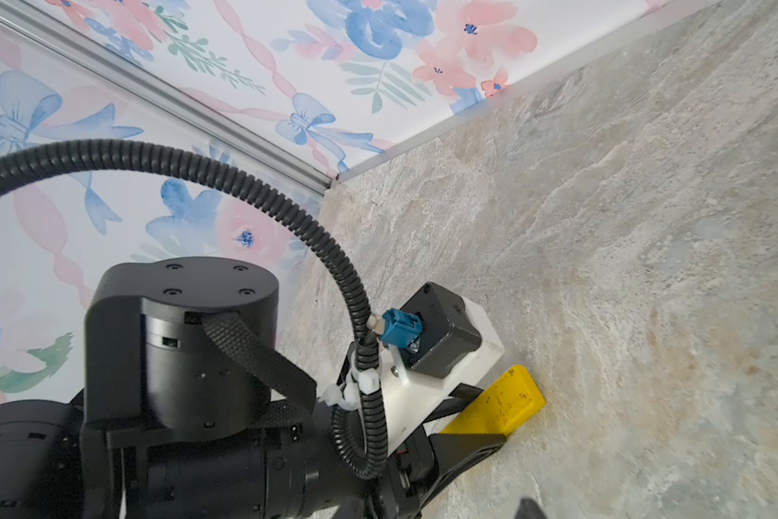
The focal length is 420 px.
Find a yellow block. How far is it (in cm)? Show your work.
Position in the image: (512, 401)
Edges: (479, 396), (511, 432)
Span in pixels = √((511 − 479)² + (432 − 396)²) = 48 px
Real span ≈ 3.2 cm
Depth = focal length × real span ÷ span in pixels = 420 × 3.2 ÷ 48 = 28.0 cm
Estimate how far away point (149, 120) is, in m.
0.625
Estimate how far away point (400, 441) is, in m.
0.215
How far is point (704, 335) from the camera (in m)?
0.226
